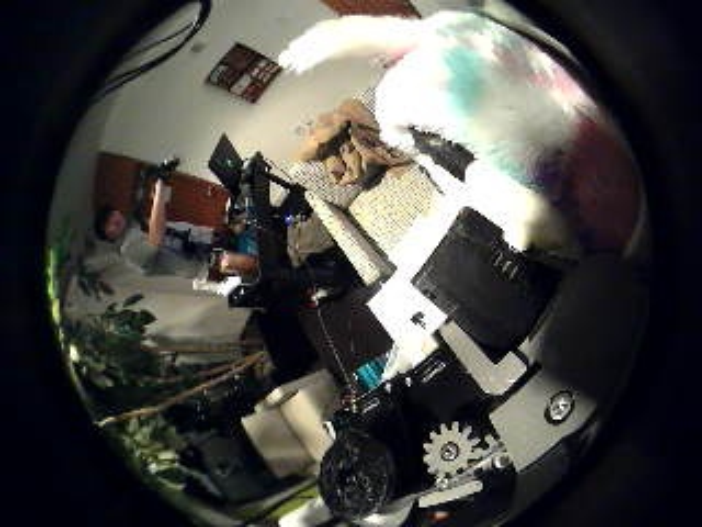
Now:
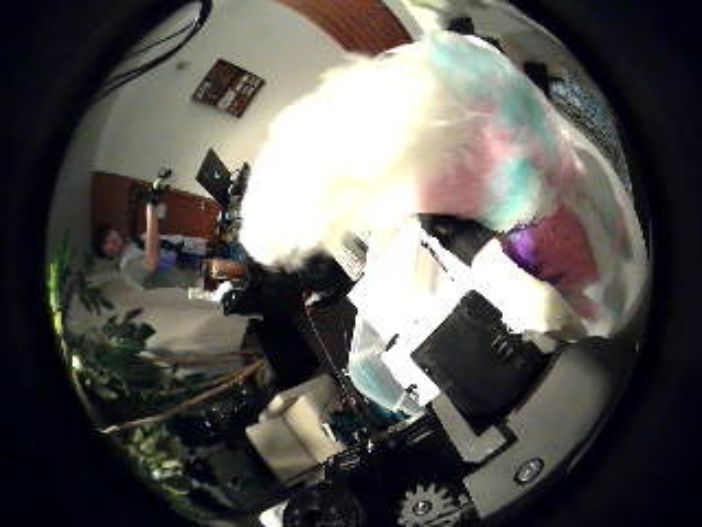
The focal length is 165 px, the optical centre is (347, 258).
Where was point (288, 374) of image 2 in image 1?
[287, 370]
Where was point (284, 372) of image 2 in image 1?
[283, 367]
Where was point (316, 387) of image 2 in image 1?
[317, 382]
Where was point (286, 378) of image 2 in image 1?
[286, 372]
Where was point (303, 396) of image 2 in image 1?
[303, 390]
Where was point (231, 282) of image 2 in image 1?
[240, 277]
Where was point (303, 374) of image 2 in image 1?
[304, 371]
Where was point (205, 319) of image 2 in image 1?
[206, 306]
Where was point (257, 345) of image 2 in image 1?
[258, 337]
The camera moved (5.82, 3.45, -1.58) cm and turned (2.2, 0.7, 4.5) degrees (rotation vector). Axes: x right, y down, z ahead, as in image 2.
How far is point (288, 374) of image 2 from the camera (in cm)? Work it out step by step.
Same point in image 1: (287, 370)
Lens distortion: too large to triangulate
Depth by eye ≈ 114.9 cm
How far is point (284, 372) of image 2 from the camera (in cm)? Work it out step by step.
Same point in image 1: (283, 367)
Lens distortion: too large to triangulate
Depth by eye ≈ 113.0 cm
